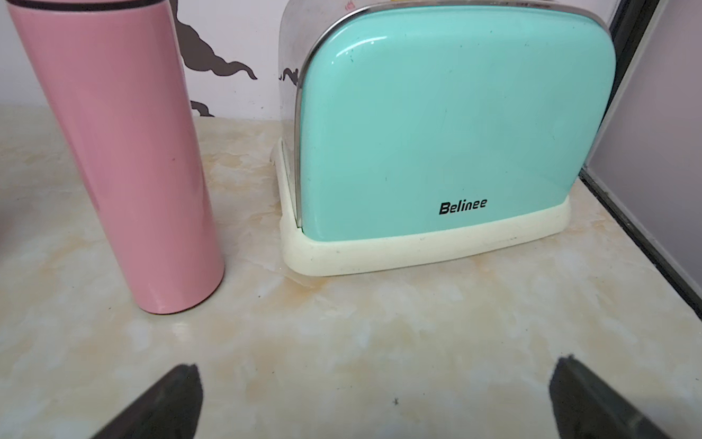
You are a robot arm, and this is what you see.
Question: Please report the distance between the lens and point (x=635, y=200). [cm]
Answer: 44.5 centimeters.

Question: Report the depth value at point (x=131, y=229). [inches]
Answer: 8.8 inches.

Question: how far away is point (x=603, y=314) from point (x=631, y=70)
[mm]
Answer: 339 millimeters.

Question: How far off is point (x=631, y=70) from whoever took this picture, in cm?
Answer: 44.6 centimeters.

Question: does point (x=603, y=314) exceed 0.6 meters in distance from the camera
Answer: Nope.

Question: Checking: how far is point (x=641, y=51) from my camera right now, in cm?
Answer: 42.7 centimeters.

